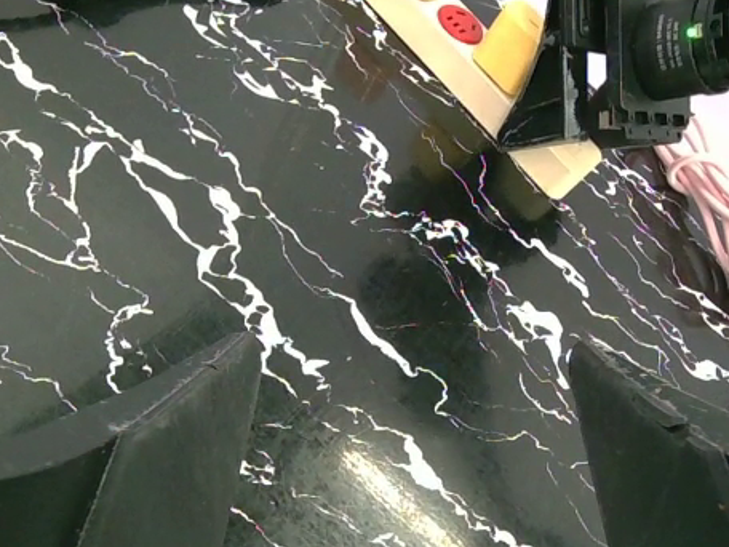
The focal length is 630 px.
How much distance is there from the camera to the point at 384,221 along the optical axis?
1.181ft

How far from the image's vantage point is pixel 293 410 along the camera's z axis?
284mm

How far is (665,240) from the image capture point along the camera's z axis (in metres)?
0.463

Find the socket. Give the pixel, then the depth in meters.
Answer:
(462, 26), 0.435 meters

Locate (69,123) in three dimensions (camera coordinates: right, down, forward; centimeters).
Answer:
(-14.0, -7.1, 31.2)

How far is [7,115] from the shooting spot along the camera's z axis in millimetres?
301

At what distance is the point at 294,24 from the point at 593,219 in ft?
0.807

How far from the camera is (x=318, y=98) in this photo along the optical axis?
0.388 meters

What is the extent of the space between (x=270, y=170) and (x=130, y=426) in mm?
265

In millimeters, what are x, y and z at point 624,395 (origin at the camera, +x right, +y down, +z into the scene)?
(47, 22, 109)

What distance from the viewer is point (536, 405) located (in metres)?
0.338

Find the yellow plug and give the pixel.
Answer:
(515,42)

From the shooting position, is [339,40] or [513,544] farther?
[339,40]

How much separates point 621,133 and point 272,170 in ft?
0.672

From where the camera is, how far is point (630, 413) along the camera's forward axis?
0.348ft

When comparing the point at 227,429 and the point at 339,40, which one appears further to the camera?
the point at 339,40

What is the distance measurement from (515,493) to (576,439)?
55 millimetres

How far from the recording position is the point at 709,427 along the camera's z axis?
0.291 ft

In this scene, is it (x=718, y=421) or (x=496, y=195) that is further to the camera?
(x=496, y=195)
